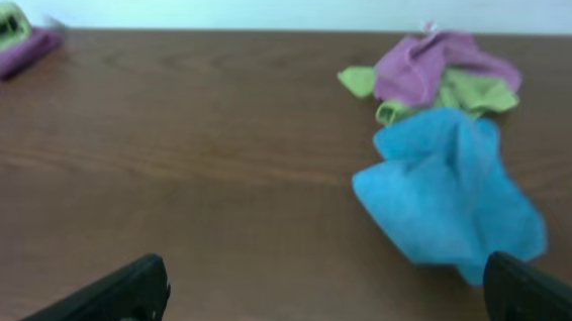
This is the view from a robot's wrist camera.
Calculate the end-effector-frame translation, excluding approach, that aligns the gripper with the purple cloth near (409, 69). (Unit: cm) right: 10.7 cm; up: 0.4 cm
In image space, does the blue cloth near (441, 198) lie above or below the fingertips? above
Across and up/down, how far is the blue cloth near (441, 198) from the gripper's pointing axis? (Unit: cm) right: 11.7 cm; down: 9.8 cm
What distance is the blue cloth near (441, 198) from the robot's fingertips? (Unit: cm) 25.6 cm
